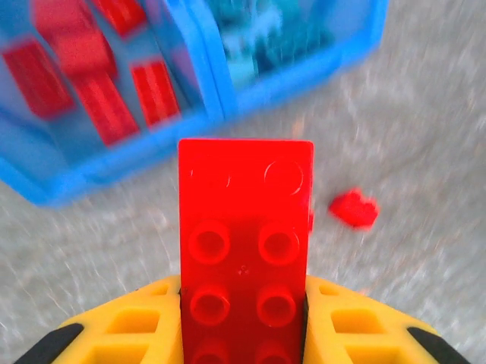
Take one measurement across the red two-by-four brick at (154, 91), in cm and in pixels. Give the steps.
True span: about 3.0 cm
Edges: (139, 96), (172, 87)
Span in the image = sqrt((172 - 139)^2 + (96 - 87)^2) = 34 px
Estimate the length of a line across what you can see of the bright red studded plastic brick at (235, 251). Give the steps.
True span: about 3.1 cm
Edges: (181, 251), (306, 251)
Span in the image = 306 - 181 = 125 px
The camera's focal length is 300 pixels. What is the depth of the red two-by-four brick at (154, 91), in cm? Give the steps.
Distance from the camera = focal length * true span / span in the image = 300 * 3.0 / 34 = 26.5 cm
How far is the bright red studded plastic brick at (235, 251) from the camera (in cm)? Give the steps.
Distance from the camera = focal length * true span / span in the image = 300 * 3.1 / 125 = 7.4 cm
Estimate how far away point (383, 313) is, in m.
0.07
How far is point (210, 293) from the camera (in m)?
0.07
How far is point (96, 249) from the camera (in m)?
0.26
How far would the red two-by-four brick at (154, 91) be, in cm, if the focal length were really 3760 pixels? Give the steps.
Distance from the camera = focal length * true span / span in the image = 3760 * 3.0 / 34 = 331.8 cm
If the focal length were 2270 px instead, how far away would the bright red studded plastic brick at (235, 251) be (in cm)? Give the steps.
Distance from the camera = focal length * true span / span in the image = 2270 * 3.1 / 125 = 56.3 cm
